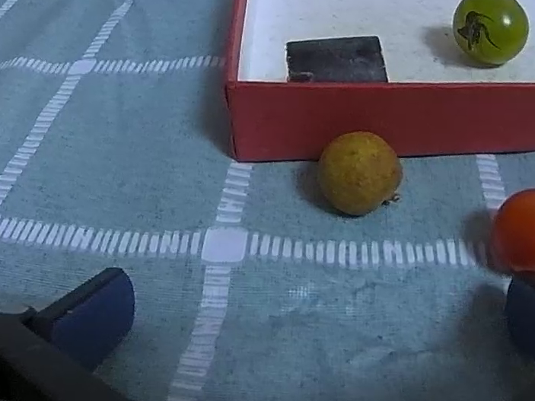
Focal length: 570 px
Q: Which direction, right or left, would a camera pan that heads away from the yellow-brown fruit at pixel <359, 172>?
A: left
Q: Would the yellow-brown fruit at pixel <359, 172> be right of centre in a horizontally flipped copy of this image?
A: no
